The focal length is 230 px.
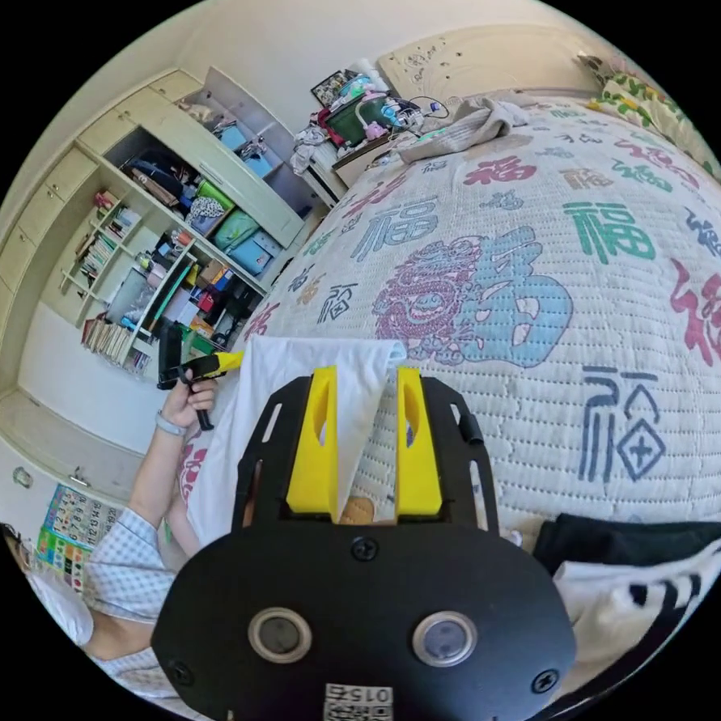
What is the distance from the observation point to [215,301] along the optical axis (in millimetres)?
2068

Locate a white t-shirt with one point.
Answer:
[247,434]

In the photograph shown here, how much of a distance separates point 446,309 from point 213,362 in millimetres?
379

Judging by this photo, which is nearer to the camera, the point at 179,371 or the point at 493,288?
the point at 493,288

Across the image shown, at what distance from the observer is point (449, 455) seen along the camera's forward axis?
0.07 meters

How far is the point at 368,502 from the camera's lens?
0.549 feet

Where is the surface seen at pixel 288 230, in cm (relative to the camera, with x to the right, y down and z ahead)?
(-77.1, -139.6, 215.0)

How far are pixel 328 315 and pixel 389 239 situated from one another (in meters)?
0.16

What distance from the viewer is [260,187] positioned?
5.866 ft

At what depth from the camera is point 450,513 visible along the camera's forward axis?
0.05 m

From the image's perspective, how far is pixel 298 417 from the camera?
85 mm

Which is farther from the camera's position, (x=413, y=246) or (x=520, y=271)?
(x=413, y=246)

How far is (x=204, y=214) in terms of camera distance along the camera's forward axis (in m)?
1.54

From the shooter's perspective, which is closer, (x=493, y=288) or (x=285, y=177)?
(x=493, y=288)

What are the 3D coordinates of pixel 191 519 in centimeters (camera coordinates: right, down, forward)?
(-29.1, 26.4, 26.1)

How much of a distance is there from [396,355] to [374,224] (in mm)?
327

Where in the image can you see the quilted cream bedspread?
(595, 320)

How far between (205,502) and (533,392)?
1.503ft

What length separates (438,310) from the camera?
21.1cm
